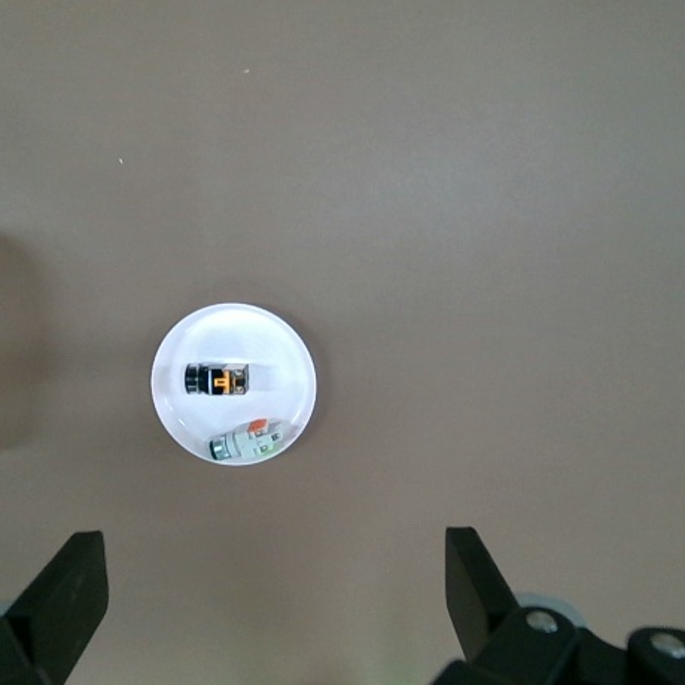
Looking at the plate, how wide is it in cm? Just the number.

18.5

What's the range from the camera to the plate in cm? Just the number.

64.6

